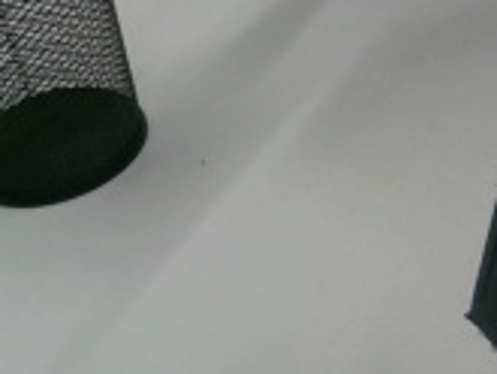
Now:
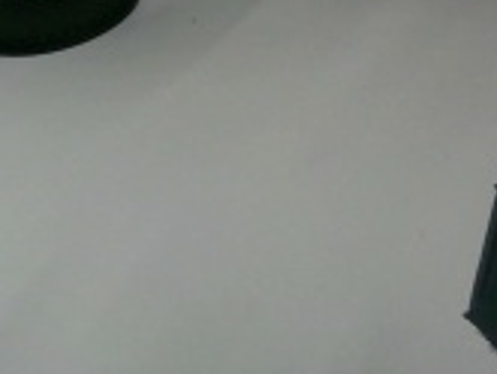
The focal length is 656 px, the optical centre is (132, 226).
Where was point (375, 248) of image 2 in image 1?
out of view
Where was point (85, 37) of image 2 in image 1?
[95, 182]
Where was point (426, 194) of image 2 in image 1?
out of view
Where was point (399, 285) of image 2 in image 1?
out of view
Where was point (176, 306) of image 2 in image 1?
out of view
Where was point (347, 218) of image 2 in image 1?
out of view
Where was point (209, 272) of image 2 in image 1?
out of view
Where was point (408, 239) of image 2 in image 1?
out of view
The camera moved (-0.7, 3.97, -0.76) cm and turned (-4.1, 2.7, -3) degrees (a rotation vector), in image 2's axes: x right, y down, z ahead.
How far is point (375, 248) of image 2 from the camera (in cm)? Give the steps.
Same point in image 1: out of view, so can't triangulate
Depth by eye ≈ 17.3 cm
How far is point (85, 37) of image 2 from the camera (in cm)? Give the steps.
Same point in image 1: (95, 182)
Lens distortion: small
Without the rotation = (95, 182) rotated by (4.1, -2.7, 3) degrees = (67, 132)
Parallax in y = 132 − 37 = 95 px
Pixels from centre = 132 − 226 = -94 px
Depth = (focal length × move down − pixels from centre × move ahead) ÷ parallax = (656 × 3.97 − (-94) × (-0.76)) ÷ 95 = (2604.32 − 71.44) ÷ 95 = 2532.88 ÷ 95 = 26.7 cm
